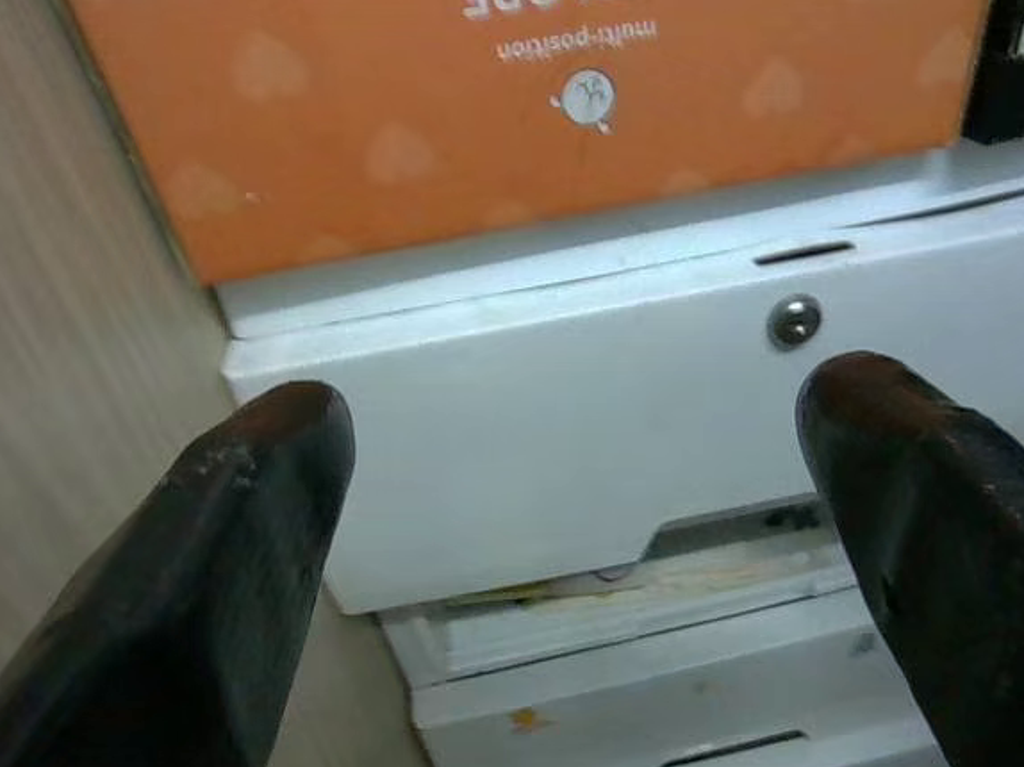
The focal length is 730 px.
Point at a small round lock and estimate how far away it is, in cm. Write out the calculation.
Position in the image: (792, 321)
Edges: (768, 331), (820, 314)
Size in the image = sqrt((820 - 768)^2 + (331 - 314)^2) = 55 px
Physical size: about 2.0 cm
Distance = focal length * physical size / size in the image = 730 * 2.0 / 55 = 26.5 cm
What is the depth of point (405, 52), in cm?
20.9
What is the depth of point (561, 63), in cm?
21.5
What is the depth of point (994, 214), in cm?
26.2
